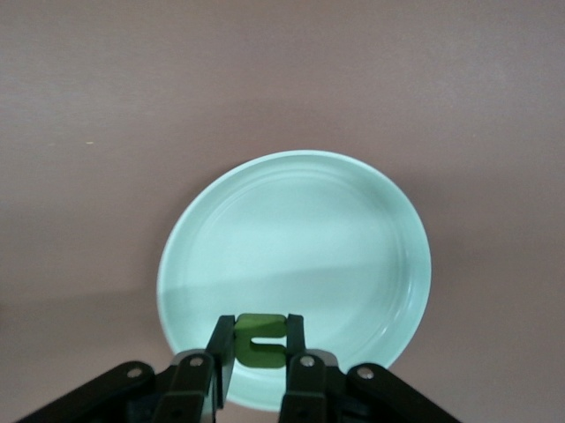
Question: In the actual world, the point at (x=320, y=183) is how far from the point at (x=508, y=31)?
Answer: A string stretched from the point at (x=320, y=183) to the point at (x=508, y=31) would measure 185 mm.

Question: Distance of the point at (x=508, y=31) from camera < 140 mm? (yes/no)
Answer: No

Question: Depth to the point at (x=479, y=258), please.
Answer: The range from the camera to the point at (x=479, y=258) is 289 mm.

